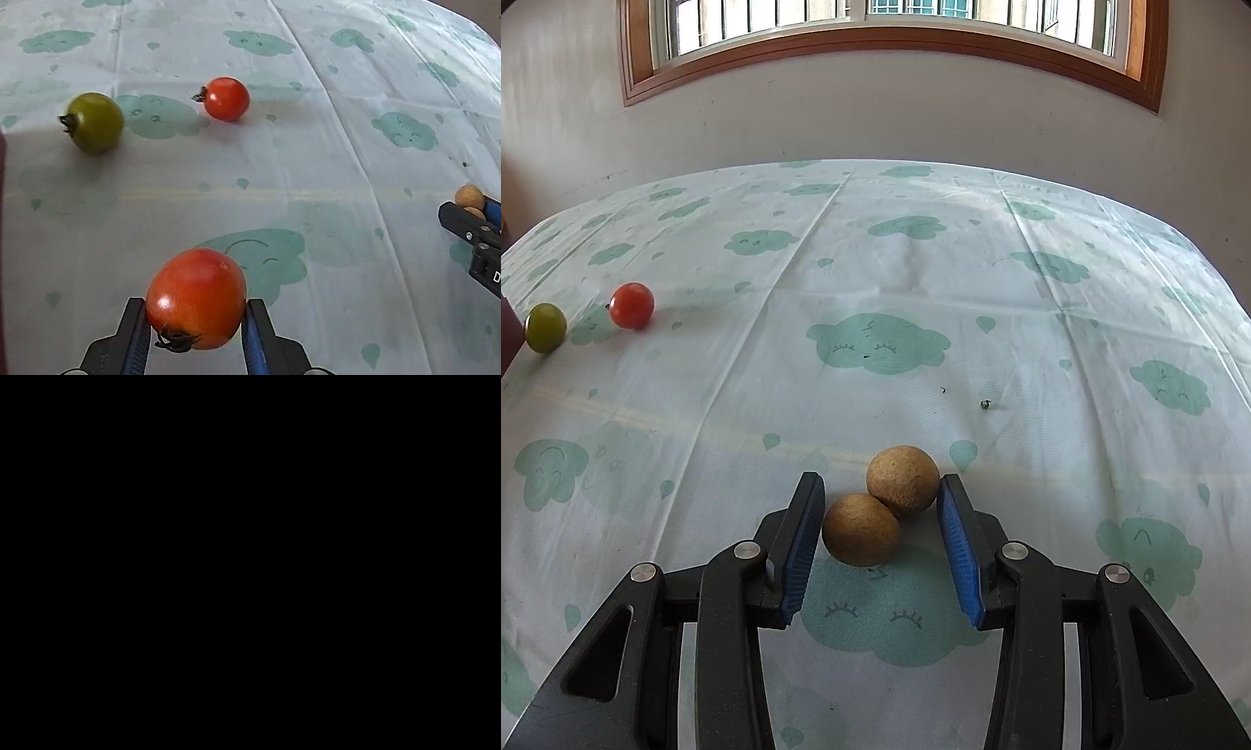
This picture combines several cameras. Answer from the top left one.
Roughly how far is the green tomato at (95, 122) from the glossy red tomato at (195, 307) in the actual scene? 137 millimetres
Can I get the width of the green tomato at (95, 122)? 34 millimetres
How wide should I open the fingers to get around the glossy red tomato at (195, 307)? 31 millimetres
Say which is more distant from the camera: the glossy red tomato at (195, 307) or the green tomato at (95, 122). The green tomato
